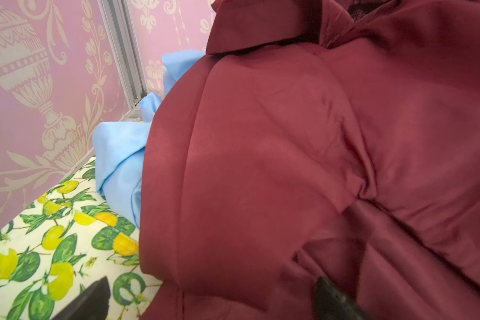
> To remove the part of the light blue cloth @ column 118, row 138 from the shot by discarding one half, right or left, which half goes?
Left
> If the wallpaper @ column 18, row 87 were reflected across the gripper in the camera view, which side of the gripper would it end up on, right or left?
Right
